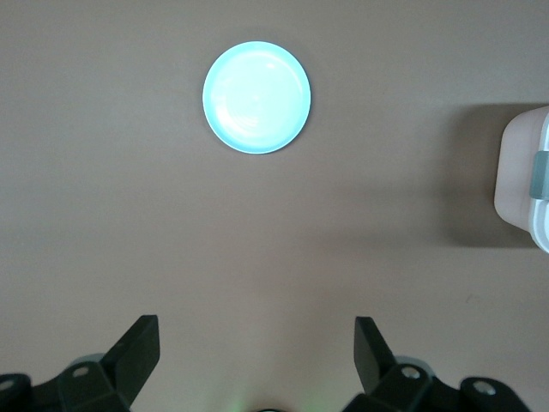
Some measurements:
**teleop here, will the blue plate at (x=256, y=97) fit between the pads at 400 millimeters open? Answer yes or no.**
yes

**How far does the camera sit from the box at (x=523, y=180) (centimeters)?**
49.9 centimeters

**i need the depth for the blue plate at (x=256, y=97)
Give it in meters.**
0.581 meters

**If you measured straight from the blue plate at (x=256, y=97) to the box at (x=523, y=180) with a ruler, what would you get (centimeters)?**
44.4 centimeters

